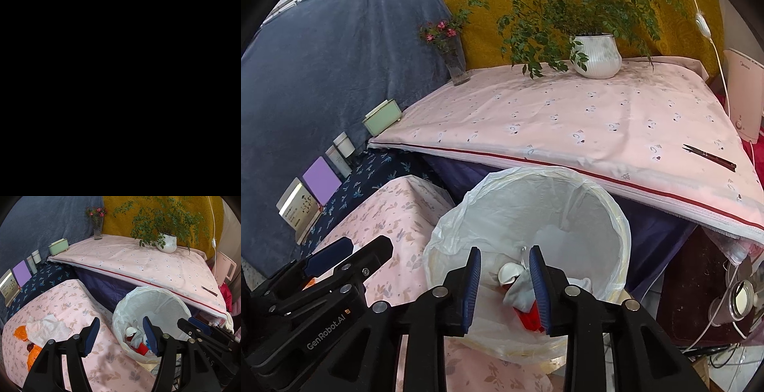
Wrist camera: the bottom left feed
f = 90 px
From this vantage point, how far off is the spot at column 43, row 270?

Somewhere near 24.2 inches.

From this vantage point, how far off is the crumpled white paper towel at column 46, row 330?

Somewhere near 7.5 inches.

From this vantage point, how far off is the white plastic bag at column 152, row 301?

Somewhere near 14.0 inches.

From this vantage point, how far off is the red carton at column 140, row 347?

Somewhere near 14.5 inches.

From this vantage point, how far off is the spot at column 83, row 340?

Somewhere near 2.9 inches.

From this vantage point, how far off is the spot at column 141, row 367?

Somewhere near 6.6 inches.

